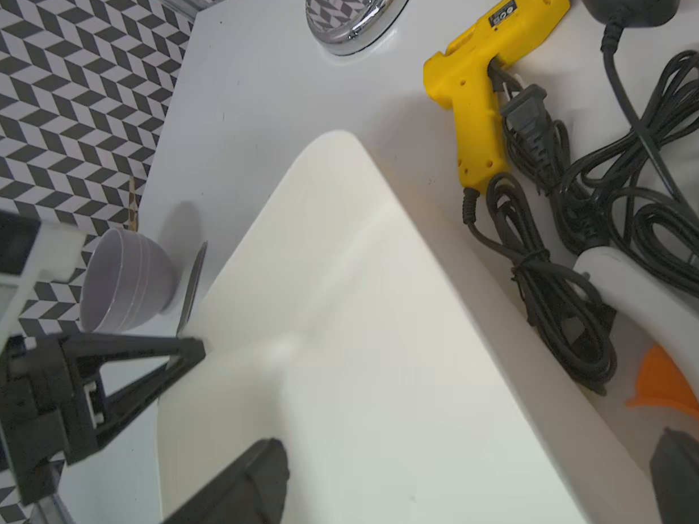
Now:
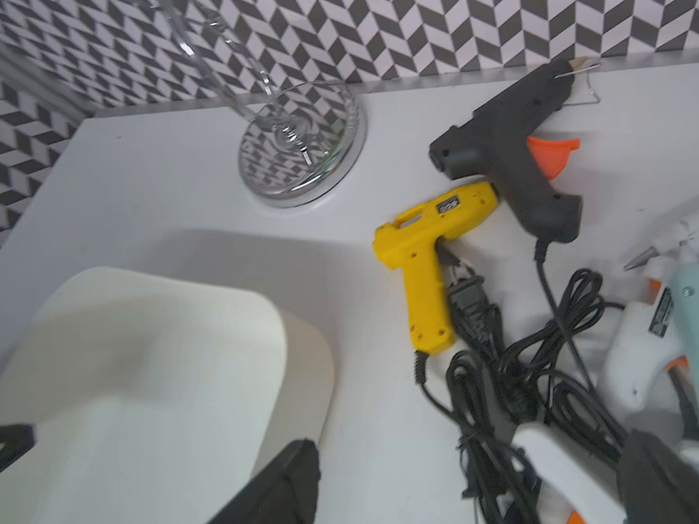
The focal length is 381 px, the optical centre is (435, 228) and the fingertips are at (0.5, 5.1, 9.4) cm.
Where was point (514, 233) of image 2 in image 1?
[591, 36]
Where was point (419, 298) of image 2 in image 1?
[467, 130]
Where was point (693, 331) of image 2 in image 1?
out of view
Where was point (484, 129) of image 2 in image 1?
out of view
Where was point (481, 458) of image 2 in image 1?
[537, 287]
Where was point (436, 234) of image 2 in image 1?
[490, 54]
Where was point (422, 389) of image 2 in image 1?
[472, 228]
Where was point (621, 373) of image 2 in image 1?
out of view
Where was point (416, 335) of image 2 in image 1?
[462, 170]
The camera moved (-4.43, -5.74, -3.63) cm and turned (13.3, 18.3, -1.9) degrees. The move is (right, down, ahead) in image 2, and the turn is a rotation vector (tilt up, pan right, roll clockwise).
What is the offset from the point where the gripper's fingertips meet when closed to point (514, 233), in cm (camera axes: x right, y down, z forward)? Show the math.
In image 1: (591, 36)
Lens distortion: small, but non-square pixels can throw off triangulation
Depth by eye ≈ 31.8 cm
Right of the camera = (x - centre x) · depth / focal length = (514 - 435) · 31.8 / 381 = 6.6 cm
Down from the camera = (y - centre y) · depth / focal length = (233 - 228) · 31.8 / 381 = 0.4 cm
From the fingertips = (right, down, depth) - fingertips = (6.6, 0.4, 31.8) - (0.5, 5.1, 9.4) = (6.1, -4.7, 22.4) cm
Between the fingers? no
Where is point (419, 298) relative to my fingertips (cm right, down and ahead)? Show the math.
In image 1: (467, 130)
Lens distortion: small, but non-square pixels can throw off triangulation
Depth by eye ≈ 28.9 cm
Right of the camera ≈ -1.2 cm
Down from the camera ≈ 4.9 cm
From the fingertips = (right, down, depth) - fingertips = (-1.2, 4.9, 28.9) - (0.5, 5.1, 9.4) = (-1.7, -0.2, 19.5) cm
Between the fingers? no
